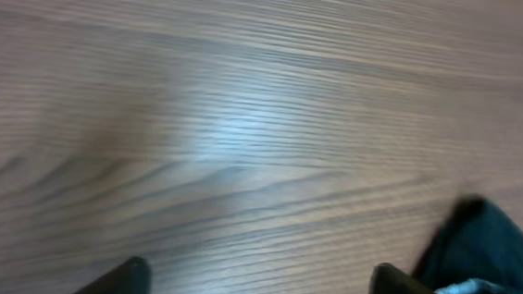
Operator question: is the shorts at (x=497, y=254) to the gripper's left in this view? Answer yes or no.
no
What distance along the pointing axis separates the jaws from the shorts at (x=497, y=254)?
16.0 cm
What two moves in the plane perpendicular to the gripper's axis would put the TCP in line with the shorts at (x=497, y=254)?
right: 23.6 cm and down: 13.8 cm
